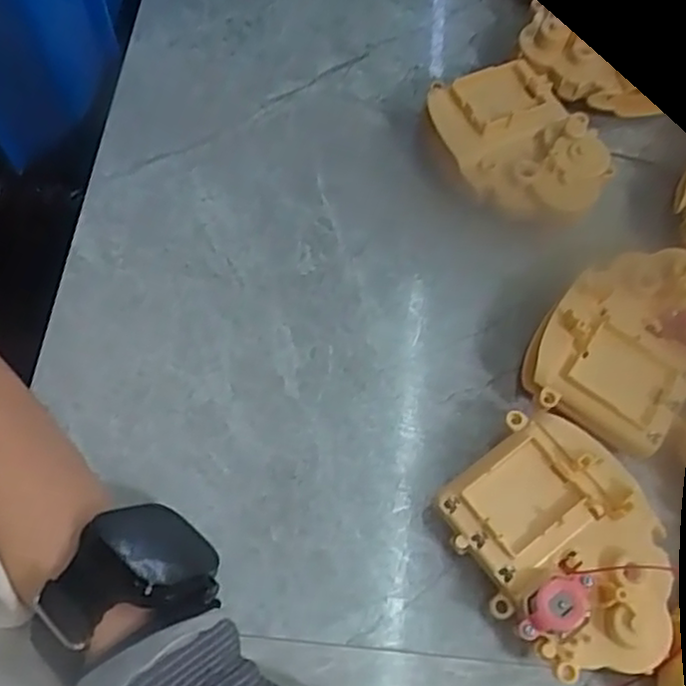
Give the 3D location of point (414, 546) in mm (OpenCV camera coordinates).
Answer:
(31, 88, 306)

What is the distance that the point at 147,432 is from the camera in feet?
1.052

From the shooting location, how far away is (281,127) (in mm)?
400

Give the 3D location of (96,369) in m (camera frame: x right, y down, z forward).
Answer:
(-0.115, 0.012, 0.330)

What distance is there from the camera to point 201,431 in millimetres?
322

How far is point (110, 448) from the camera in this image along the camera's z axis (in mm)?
317

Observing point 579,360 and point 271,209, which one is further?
point 271,209

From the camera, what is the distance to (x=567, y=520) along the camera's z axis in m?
0.280

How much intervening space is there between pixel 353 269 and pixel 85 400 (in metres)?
0.143

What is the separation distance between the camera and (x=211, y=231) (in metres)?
0.362

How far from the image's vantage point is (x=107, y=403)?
1.060ft

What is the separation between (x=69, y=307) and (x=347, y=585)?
0.185 m

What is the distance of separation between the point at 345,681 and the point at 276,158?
0.863 ft

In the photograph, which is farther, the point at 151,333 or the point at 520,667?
the point at 151,333

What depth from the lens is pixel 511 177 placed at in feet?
1.157

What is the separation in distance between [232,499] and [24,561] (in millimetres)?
88

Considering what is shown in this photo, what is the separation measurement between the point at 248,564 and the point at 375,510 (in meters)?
0.059

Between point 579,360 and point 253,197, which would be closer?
point 579,360

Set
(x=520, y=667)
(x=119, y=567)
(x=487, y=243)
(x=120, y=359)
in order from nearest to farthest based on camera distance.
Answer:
1. (x=119, y=567)
2. (x=520, y=667)
3. (x=120, y=359)
4. (x=487, y=243)

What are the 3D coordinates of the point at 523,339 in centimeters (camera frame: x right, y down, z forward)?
(8.8, -0.2, 34.4)

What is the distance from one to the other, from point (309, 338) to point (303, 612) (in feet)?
0.407

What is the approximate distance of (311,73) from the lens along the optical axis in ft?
1.378

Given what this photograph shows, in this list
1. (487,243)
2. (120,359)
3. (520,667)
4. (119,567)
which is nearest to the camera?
(119,567)
